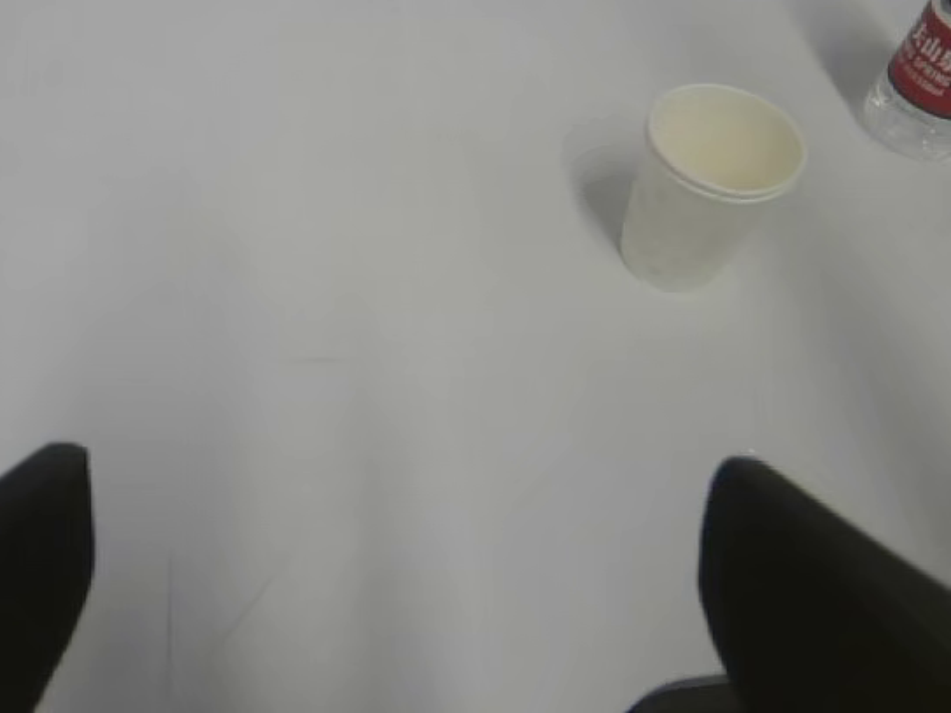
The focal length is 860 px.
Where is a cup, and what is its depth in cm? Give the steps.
Location: (727, 153)
Opposite edges: (691, 287), (738, 89)
Apparent size = sqrt((738 - 691)^2 + (287 - 89)^2) = 204 px
Physical size: about 10.1 cm
Depth = focal length * physical size / apparent size = 860 * 10.1 / 204 = 42.6 cm
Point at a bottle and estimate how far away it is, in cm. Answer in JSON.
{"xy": [909, 95], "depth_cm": 49.9}
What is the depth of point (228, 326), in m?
0.424
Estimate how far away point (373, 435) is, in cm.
39.0
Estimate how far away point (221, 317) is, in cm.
42.7
